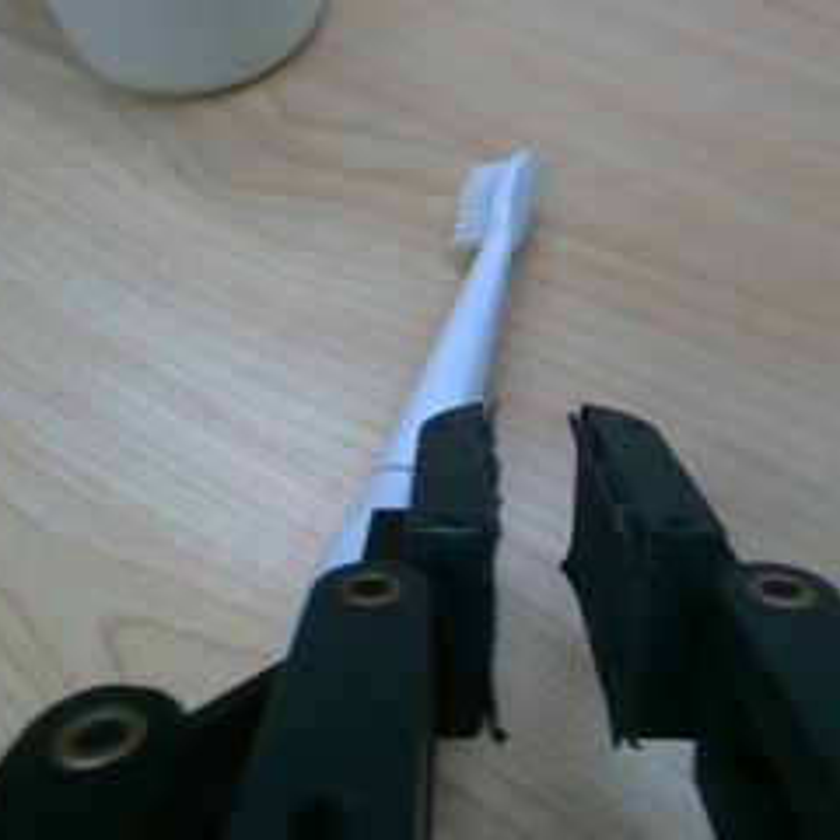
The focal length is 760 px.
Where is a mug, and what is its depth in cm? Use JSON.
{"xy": [162, 43], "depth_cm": 18.3}
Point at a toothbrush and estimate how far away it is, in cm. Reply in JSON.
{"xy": [498, 197], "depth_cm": 16.3}
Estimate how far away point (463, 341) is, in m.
0.143
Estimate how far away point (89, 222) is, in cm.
18.0
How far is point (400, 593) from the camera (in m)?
0.070
